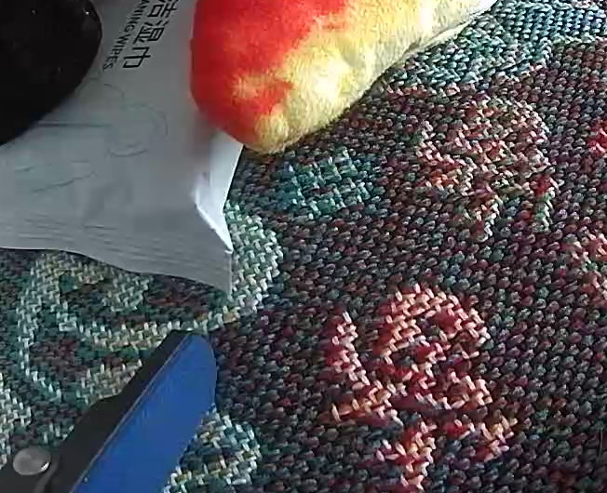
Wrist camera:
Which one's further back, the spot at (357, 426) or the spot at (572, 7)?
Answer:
The spot at (572, 7)
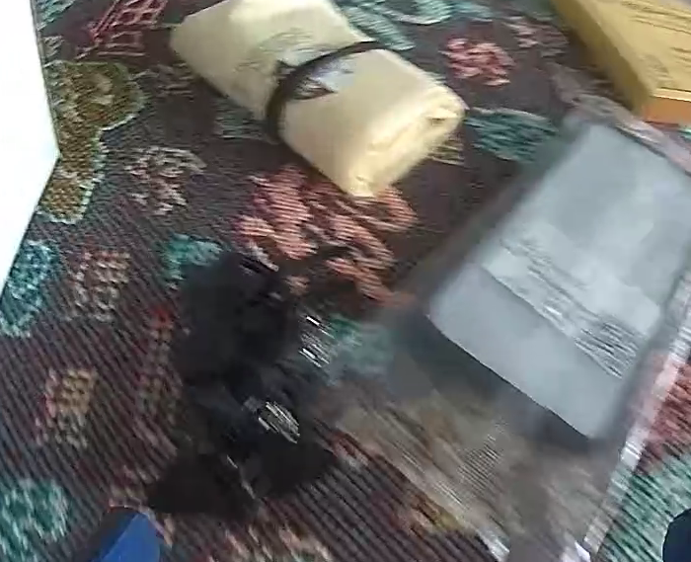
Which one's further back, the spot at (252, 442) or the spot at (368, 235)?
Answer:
The spot at (368, 235)
